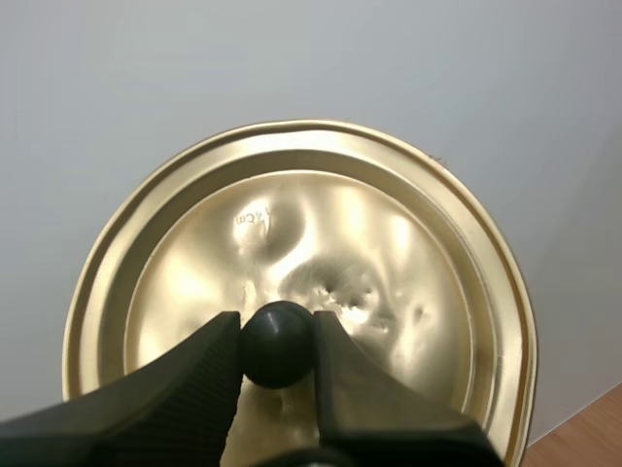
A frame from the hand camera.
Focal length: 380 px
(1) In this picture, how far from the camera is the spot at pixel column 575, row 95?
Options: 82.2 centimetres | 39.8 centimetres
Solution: 39.8 centimetres
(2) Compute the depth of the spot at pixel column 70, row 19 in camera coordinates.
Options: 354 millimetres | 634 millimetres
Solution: 354 millimetres
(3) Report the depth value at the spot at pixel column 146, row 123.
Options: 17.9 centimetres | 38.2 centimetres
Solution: 38.2 centimetres
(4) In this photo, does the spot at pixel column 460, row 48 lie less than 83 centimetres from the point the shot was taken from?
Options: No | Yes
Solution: Yes
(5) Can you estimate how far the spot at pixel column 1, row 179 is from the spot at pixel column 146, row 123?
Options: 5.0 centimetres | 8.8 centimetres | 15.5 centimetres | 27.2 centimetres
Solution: 15.5 centimetres
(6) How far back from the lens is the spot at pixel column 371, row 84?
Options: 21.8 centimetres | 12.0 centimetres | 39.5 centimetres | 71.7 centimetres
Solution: 39.5 centimetres
